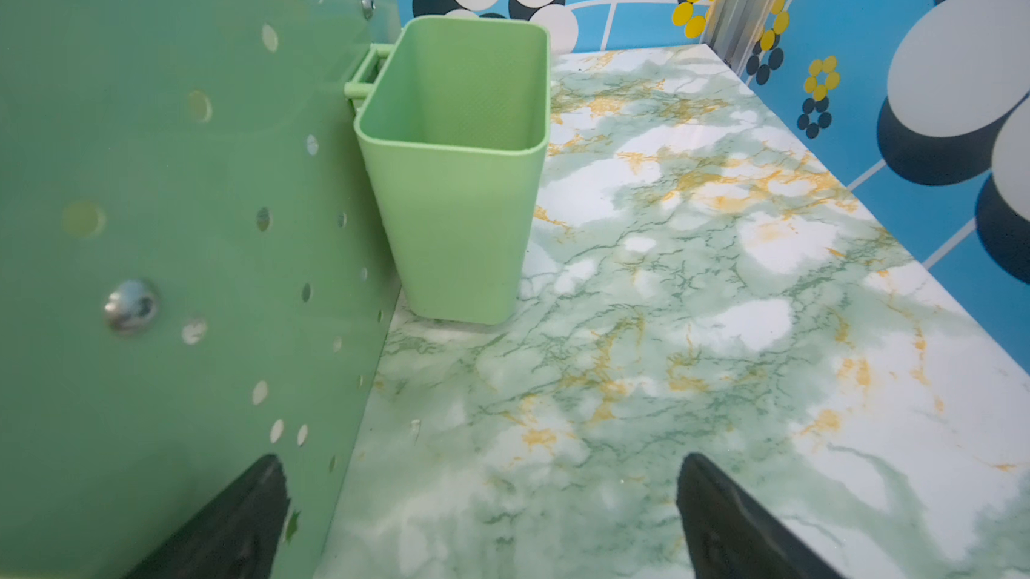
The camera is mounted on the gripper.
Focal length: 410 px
**For a two-finger grasp, how wide is the small green cup (mm)?**
57

